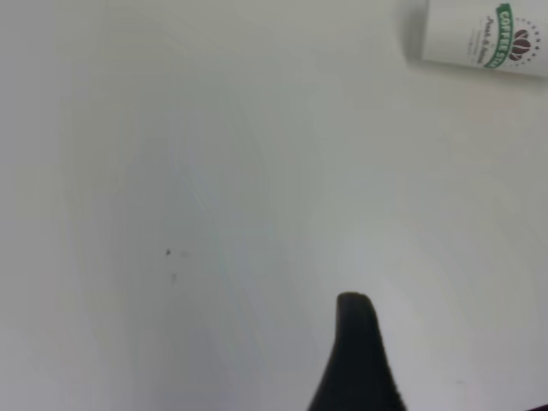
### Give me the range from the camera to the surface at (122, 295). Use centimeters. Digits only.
47

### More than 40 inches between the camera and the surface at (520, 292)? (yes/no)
no

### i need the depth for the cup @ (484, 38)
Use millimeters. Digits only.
422

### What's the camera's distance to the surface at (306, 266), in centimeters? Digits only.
46

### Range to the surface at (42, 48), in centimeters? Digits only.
51

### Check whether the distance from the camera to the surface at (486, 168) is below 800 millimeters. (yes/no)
yes

